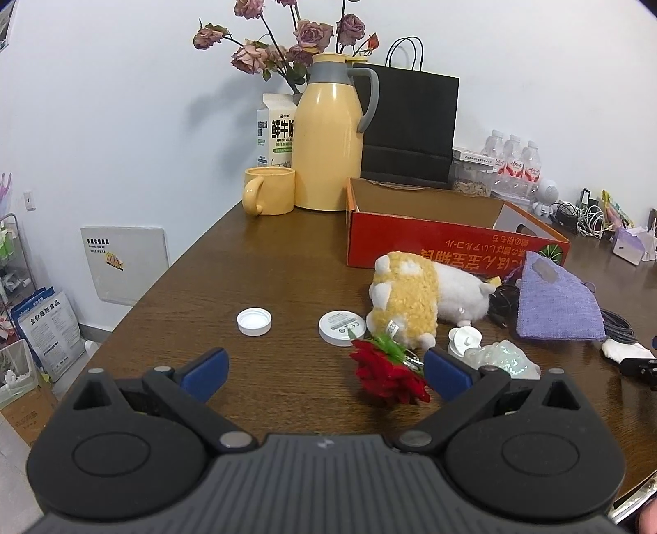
Between point (141, 99) and point (279, 12), which is further from where the shot was taken?
point (141, 99)
Point (213, 251) is how far from the camera (centimetres)? Digits only.
39.9
Point (501, 88) closer than point (515, 337)? Answer yes or no.
no
